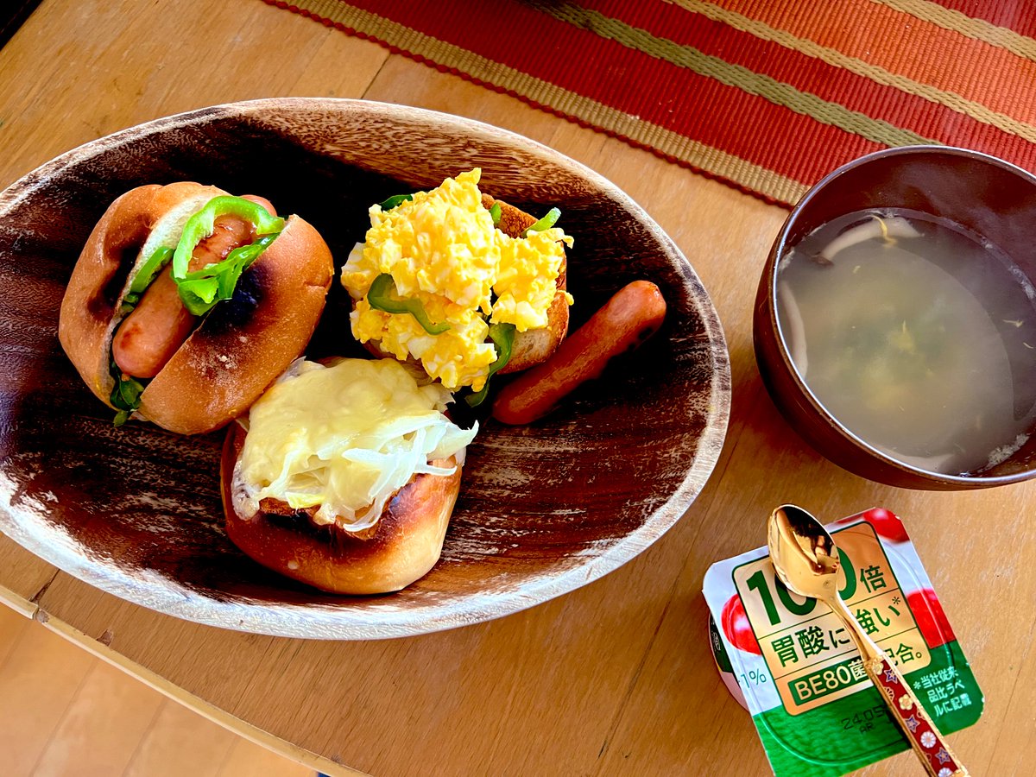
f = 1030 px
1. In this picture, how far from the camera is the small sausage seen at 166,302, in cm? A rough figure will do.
34
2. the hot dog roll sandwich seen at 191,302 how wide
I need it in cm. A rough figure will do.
8
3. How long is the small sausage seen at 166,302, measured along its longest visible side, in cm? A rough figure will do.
7
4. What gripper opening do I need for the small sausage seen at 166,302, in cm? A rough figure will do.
2
